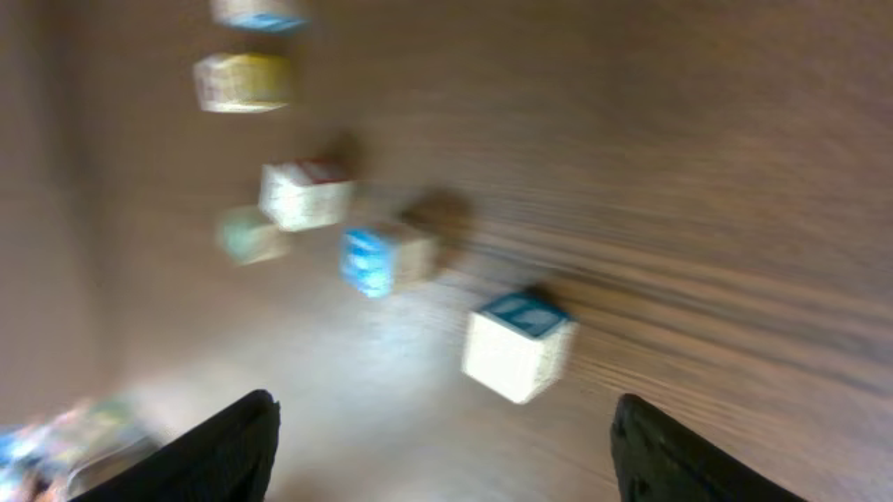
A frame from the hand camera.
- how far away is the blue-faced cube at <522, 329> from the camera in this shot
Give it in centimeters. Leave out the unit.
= 17.8
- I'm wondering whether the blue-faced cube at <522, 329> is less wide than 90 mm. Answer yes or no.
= Yes
